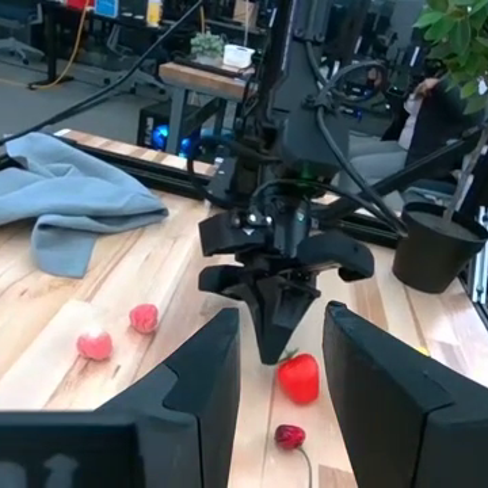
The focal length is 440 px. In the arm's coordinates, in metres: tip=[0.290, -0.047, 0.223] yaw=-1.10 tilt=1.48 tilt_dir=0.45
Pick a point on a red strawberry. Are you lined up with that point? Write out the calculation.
Red strawberry: at (298, 377)
Going straight down, the gripper lands: below the picture
Offset right in the picture ≈ 0.092 m
Offset up in the picture ≈ 0.214 m
Picture right, in the arm's axes = (cos(yaw), sin(yaw)) = (cos(-1.10), sin(-1.10)) = (0.454, -0.891)
Picture up, in the arm's axes = (-sin(yaw), cos(yaw)) = (0.891, 0.454)
Move = offset right × picture right + offset up × picture up = 0.092 × (0.454, -0.891) + 0.214 × (0.891, 0.454) = (0.232, 0.015) m
New position = tip + move = (0.290, -0.047) + (0.232, 0.015) = (0.522, -0.032) m
Length of the move = √(0.232² + 0.015²) = 0.232 m
Lined up (within 0.02 m)? 0.232 ≥ 0.02, so no
